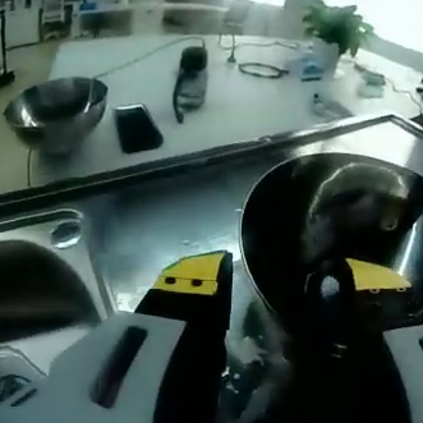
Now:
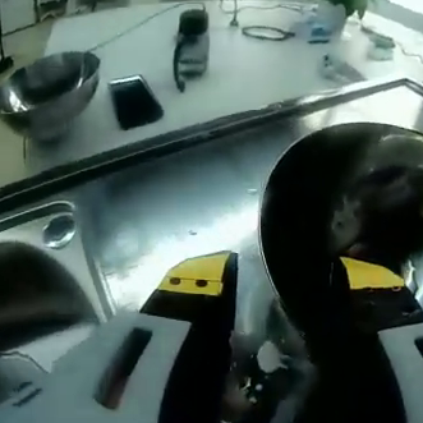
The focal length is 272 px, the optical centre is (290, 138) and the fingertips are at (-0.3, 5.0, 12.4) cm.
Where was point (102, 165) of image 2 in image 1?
[108, 181]
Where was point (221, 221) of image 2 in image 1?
[214, 236]
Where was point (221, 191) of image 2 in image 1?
[215, 210]
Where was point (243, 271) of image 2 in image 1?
[234, 273]
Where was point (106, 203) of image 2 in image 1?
[111, 215]
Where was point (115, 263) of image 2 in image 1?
[118, 268]
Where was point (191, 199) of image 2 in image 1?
[188, 217]
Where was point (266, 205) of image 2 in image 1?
[247, 219]
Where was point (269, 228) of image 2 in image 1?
[250, 240]
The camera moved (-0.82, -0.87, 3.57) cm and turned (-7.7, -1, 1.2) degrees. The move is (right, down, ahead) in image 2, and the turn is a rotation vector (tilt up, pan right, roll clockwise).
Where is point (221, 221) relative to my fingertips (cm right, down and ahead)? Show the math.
Match in image 1: (214, 236)
Lens distortion: too large to triangulate
Estimated depth ≈ 22.3 cm
Right of the camera ≈ -5.9 cm
Down from the camera ≈ 7.3 cm
Offset = (right, down, depth) − fingertips = (-5.9, 7.3, 22.3) − (-0.3, 5.0, 12.4) = (-5.6, 2.3, 9.9) cm
If I closed now, would that point be between the fingertips? no
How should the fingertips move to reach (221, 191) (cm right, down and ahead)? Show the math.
Match in image 1: (215, 210)
Lens distortion: too large to triangulate
Estimated depth ≈ 25.0 cm
Right of the camera ≈ -6.5 cm
Down from the camera ≈ 5.0 cm
Offset = (right, down, depth) − fingertips = (-6.5, 5.0, 25.0) − (-0.3, 5.0, 12.4) = (-6.2, 0.0, 12.6) cm
If I closed now, would that point be between the fingertips? no
